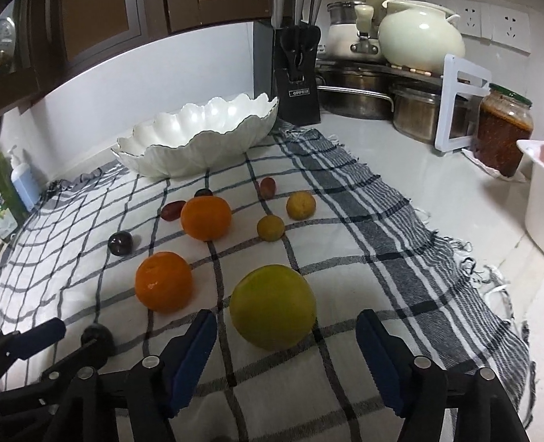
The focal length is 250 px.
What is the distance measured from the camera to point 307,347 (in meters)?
0.132

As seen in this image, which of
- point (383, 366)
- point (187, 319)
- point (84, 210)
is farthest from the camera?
point (84, 210)

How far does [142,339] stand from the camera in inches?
5.71

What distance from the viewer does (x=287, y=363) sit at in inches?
4.93

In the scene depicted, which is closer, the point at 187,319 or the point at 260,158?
the point at 187,319

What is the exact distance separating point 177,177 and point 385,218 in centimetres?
28.1

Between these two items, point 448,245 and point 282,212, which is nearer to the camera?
point 448,245

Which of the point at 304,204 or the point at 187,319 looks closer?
the point at 187,319

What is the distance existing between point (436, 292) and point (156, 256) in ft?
0.679

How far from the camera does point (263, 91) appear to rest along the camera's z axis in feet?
1.480

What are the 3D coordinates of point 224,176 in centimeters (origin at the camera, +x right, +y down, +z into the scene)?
(-6.2, -5.8, 31.6)

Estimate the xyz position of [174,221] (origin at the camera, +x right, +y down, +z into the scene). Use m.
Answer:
(-0.106, -0.001, 0.253)

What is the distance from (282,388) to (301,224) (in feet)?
0.468

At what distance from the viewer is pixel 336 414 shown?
0.096 metres

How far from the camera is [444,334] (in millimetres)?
118

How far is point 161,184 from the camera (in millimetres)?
334

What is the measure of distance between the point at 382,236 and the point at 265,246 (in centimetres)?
10.1

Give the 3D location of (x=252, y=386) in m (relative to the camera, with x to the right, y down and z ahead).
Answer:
(-0.012, 0.092, 0.116)

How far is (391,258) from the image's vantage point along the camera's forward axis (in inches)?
6.93

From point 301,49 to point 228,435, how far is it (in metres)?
0.489

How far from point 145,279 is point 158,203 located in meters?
0.163

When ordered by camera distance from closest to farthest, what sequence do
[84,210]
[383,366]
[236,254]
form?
1. [383,366]
2. [236,254]
3. [84,210]

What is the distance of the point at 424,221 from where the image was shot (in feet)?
0.654
